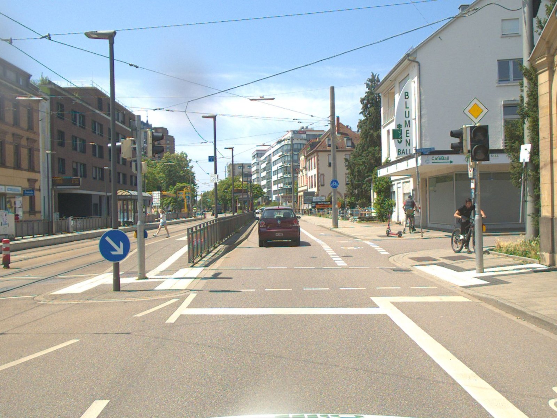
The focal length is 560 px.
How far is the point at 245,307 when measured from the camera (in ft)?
29.0

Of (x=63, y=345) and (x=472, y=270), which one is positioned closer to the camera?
(x=63, y=345)

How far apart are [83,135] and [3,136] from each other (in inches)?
834

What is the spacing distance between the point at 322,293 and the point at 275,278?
226 centimetres

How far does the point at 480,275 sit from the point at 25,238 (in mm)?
25935

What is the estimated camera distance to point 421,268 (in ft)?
46.2

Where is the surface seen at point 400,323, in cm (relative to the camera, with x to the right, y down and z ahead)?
(163, 146, 748)

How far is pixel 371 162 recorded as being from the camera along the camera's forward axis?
63205mm

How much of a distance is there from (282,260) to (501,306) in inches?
329

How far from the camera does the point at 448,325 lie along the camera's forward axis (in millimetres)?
7338

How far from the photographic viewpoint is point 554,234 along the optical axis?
1204 centimetres

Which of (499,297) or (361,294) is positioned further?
(361,294)

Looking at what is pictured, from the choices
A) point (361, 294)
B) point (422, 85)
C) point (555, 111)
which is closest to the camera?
point (361, 294)

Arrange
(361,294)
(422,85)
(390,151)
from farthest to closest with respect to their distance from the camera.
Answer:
(390,151)
(422,85)
(361,294)

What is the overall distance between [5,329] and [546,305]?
750cm

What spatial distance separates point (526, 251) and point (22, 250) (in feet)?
67.7

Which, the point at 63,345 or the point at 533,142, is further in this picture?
the point at 533,142

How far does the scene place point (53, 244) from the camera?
28.5 meters

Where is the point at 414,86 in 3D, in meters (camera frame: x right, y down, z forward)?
(8.33, -7.15, 34.16)

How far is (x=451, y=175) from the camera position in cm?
3334

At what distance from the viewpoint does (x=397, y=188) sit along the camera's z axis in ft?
130

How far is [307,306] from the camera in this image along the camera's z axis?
8.83 metres

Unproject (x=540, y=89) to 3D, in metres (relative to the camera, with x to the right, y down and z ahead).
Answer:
(5.86, -2.55, 12.48)
